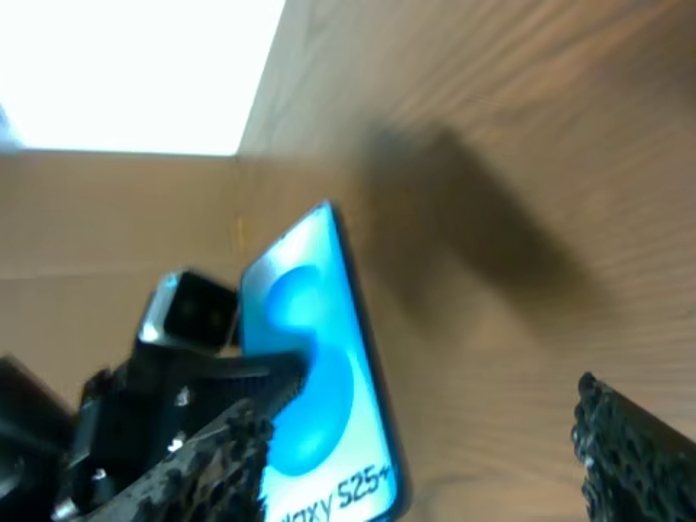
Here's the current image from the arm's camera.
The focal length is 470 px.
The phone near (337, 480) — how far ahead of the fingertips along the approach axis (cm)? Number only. 5.1
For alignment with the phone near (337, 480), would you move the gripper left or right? left
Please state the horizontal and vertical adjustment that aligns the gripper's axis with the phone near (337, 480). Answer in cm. left: 2.5, down: 7.5
